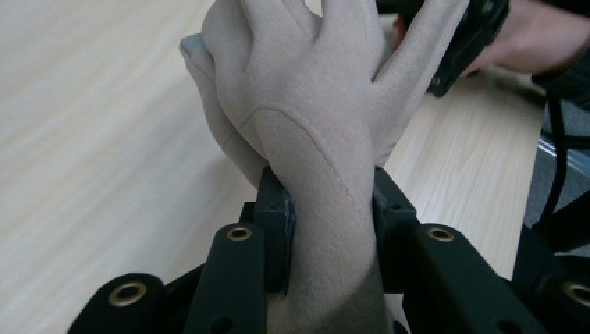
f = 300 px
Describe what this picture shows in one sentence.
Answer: A black gripper pinches a grey fabric glove above a light wood-grain table, with a person's hand and some black equipment at the upper right.
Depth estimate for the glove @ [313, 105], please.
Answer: About 8.8 cm
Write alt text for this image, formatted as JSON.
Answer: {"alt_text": "Close-up of a grey glove held between black gripper jaws over a pale wooden table"}
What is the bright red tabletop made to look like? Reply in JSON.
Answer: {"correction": "The tabletop is not bright red; it is pale beige.", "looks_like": "light wood grain"}
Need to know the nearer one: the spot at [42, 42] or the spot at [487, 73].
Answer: The spot at [42, 42]
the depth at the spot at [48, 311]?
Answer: About 17.8 cm
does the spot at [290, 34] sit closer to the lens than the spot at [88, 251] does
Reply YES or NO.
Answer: YES
